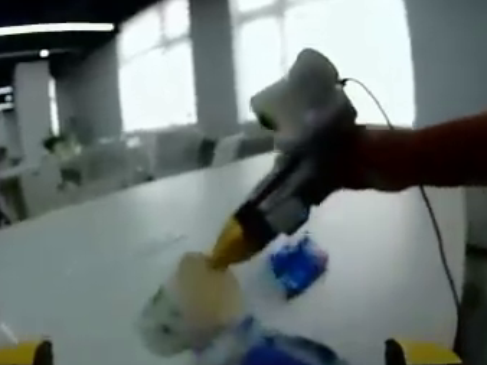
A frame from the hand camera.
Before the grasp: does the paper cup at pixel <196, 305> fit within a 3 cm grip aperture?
No.

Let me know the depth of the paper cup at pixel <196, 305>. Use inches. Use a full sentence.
The paper cup at pixel <196, 305> sits 9 in from the camera.

